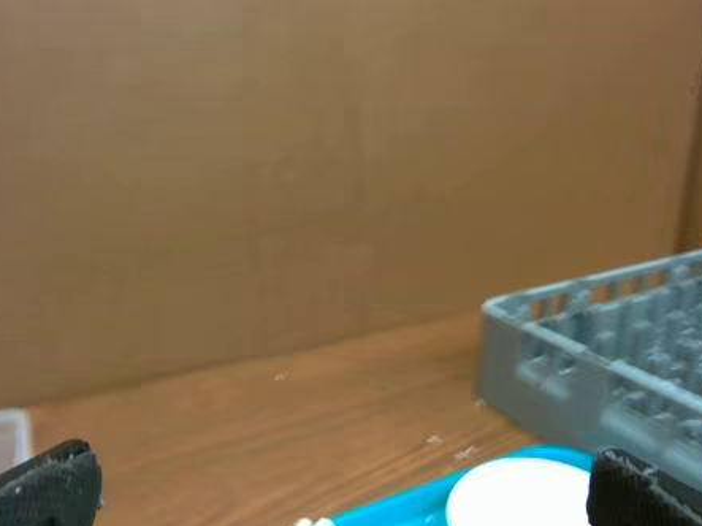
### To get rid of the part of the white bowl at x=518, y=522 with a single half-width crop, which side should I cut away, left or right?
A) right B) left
A

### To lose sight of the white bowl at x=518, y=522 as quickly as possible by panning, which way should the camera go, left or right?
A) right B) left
B

